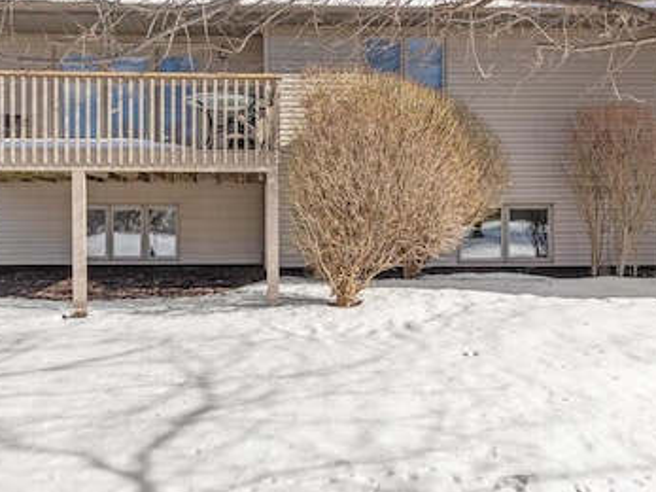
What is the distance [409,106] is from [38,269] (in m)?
7.09

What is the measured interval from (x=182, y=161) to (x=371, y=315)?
3.01m

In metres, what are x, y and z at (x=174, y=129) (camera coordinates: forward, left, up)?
(7.07, 2.03, 1.54)

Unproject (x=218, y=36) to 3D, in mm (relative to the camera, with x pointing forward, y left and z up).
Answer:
(8960, 1845, 3491)

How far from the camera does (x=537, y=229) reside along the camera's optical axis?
36.4 ft

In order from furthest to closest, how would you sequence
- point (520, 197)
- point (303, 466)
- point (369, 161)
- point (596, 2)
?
point (520, 197) > point (369, 161) > point (303, 466) > point (596, 2)

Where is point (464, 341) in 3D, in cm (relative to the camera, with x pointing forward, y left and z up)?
(584, -130, -93)

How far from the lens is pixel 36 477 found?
290cm

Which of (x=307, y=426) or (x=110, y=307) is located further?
(x=110, y=307)

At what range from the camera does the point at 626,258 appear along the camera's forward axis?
35.7 ft

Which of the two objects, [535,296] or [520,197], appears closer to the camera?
[535,296]

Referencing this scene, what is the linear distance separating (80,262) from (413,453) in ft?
16.2

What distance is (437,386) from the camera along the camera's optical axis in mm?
4527

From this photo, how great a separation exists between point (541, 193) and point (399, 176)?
485 cm

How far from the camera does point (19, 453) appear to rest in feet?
10.3

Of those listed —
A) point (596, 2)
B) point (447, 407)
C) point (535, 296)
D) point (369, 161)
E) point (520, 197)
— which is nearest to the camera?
point (596, 2)

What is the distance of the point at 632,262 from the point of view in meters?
11.0

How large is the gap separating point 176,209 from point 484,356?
6.56 m

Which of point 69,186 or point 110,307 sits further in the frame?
point 69,186

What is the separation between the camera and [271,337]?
5.83m

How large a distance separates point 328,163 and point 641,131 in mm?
6259

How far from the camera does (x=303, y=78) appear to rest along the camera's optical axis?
832 centimetres

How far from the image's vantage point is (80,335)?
18.6 ft
